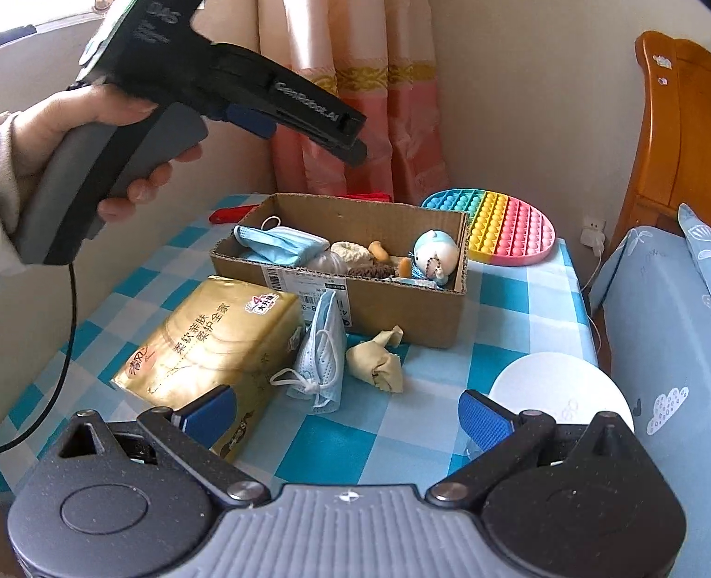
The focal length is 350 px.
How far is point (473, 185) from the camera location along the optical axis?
3.488ft

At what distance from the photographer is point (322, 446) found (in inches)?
8.66

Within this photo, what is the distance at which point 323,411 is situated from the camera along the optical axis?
24.0 cm

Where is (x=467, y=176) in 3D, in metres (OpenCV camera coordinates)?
(0.365, -0.370, 1.051)

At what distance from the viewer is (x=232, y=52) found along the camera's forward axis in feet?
0.378

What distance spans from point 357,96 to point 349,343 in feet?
1.545

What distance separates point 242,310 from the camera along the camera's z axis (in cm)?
24.3

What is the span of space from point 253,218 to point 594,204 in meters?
1.082

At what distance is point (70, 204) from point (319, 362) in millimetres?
186

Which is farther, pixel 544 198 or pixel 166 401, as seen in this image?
pixel 544 198

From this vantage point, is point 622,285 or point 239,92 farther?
point 622,285

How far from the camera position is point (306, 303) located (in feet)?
0.953

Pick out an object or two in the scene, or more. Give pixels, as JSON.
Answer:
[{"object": "cardboard box", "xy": [361, 275]}]

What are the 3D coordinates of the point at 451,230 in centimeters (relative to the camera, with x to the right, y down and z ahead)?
(9.9, -6.1, 34.7)

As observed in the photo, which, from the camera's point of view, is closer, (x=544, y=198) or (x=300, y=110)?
(x=300, y=110)

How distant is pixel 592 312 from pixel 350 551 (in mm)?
1119

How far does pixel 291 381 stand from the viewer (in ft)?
0.760

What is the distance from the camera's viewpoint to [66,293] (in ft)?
1.005
